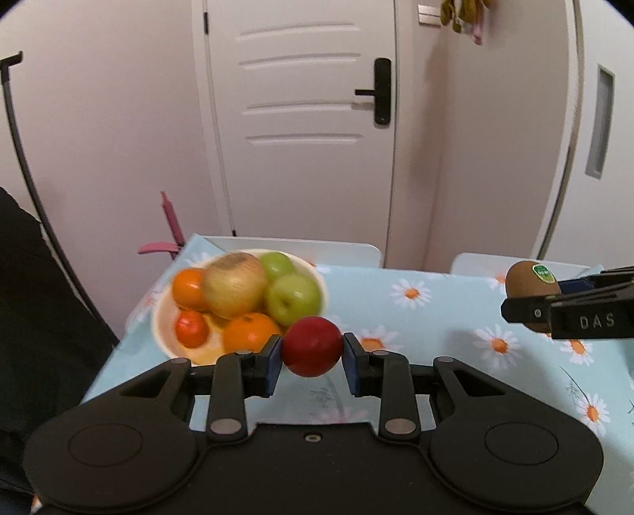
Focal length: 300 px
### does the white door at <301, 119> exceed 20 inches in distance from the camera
Yes

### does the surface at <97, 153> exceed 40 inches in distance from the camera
No

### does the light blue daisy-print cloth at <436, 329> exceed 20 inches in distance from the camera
No

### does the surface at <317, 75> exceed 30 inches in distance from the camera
Yes

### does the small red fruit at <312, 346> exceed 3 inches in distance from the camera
Yes

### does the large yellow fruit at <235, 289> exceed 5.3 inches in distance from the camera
Yes

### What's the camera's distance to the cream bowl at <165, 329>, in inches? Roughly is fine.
Roughly 12 inches

